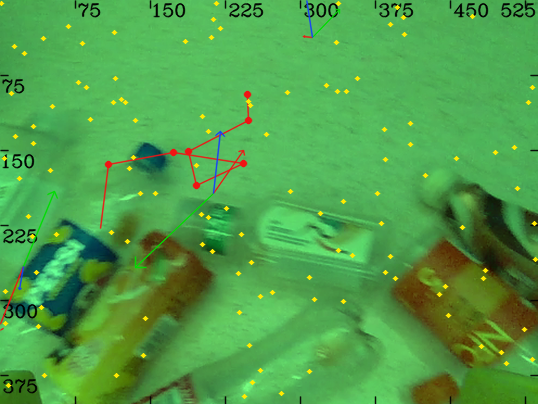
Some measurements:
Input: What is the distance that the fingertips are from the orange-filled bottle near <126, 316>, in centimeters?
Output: 21.1 centimetres
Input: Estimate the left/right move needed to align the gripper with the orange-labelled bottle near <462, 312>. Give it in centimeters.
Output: 13.7 centimetres to the right
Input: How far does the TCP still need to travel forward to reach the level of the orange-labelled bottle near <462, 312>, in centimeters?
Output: 14.8 centimetres
